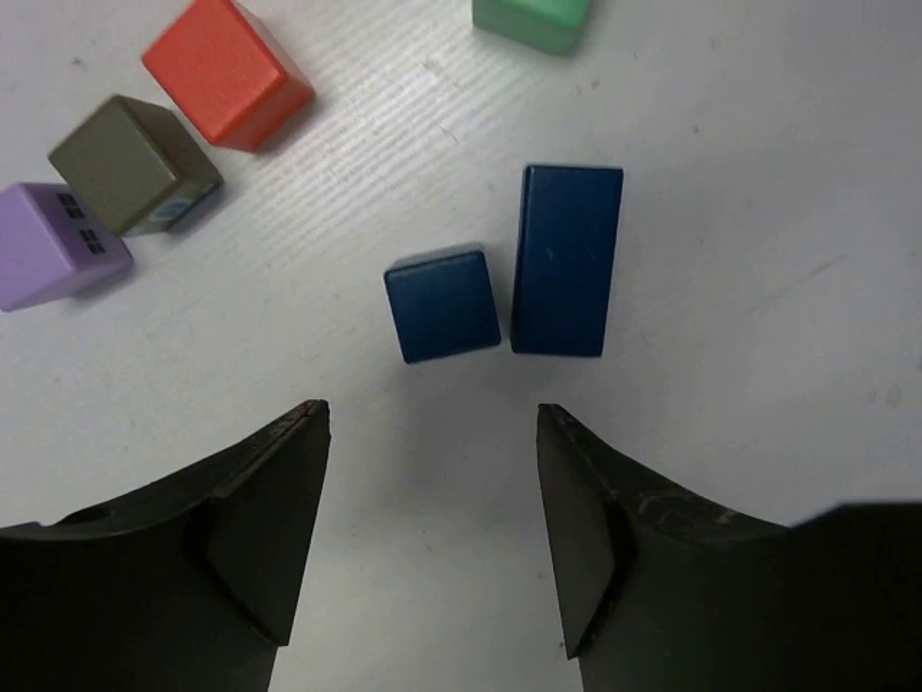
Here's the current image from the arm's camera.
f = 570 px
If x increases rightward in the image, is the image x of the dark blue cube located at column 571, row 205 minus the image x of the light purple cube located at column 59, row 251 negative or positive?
positive
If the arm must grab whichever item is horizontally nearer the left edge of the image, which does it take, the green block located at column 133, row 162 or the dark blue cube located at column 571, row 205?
the green block
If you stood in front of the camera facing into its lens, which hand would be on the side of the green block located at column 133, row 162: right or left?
right
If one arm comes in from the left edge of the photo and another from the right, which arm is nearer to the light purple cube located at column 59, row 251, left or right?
left
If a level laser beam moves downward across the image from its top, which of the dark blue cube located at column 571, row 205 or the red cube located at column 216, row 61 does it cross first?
the red cube
